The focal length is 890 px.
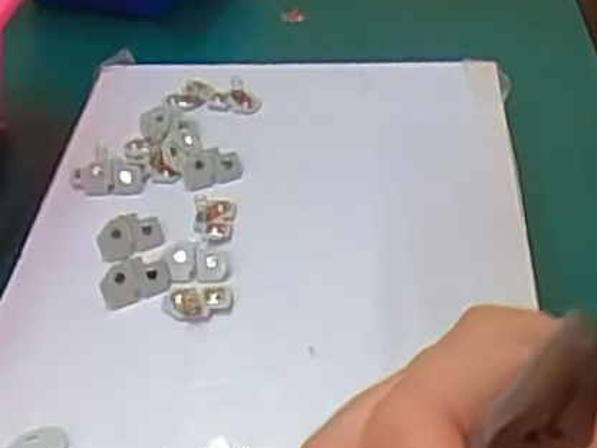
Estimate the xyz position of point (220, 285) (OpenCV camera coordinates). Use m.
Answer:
(-0.030, 0.024, 0.344)

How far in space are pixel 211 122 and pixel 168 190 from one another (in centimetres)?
5.0

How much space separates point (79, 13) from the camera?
22.81 inches

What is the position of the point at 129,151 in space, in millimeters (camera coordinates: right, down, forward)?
(-79, -34, 413)

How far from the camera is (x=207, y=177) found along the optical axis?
0.39 meters

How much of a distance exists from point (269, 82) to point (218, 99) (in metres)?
0.03

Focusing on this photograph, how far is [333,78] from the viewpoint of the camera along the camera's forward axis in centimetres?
44.2

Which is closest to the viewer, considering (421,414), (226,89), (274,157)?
(421,414)

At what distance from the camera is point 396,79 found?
0.45 meters

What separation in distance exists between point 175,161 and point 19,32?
10.56 inches

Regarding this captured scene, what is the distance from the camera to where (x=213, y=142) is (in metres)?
0.41

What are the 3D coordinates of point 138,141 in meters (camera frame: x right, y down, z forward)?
(-0.075, -0.039, 0.412)

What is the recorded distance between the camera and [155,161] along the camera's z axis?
1.324ft

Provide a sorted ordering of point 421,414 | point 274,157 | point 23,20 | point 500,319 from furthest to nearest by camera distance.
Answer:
point 23,20
point 274,157
point 500,319
point 421,414

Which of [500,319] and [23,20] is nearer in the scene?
[500,319]

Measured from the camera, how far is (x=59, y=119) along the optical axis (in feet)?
2.32

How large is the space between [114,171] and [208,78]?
0.09 m

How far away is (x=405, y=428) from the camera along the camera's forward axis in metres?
0.17

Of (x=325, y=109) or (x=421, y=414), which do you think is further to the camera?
(x=325, y=109)

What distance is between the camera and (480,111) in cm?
44.1

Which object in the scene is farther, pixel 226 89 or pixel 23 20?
pixel 23 20

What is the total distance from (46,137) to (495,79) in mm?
411

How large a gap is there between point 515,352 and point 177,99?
29.0 centimetres
